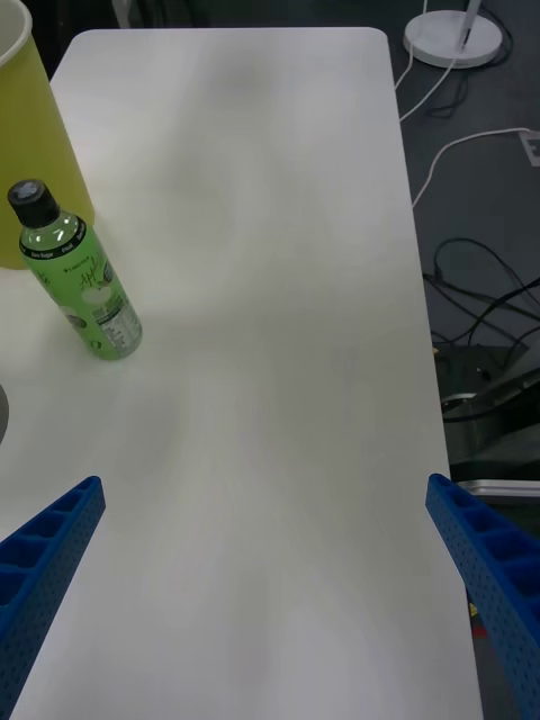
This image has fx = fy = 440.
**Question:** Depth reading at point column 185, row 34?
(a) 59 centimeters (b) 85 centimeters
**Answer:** b

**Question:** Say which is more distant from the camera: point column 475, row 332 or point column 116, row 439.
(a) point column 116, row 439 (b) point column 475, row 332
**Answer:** b

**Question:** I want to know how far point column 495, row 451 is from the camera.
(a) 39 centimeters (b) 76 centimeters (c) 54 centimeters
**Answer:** b

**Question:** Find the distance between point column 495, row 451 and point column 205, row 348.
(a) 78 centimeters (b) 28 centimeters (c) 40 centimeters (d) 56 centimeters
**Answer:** d

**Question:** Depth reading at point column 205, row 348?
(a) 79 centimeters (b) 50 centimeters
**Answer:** b

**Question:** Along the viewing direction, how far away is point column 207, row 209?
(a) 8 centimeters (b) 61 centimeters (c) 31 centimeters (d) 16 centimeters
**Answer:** b

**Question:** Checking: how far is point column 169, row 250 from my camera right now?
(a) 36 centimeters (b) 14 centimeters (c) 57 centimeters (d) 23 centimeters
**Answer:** c

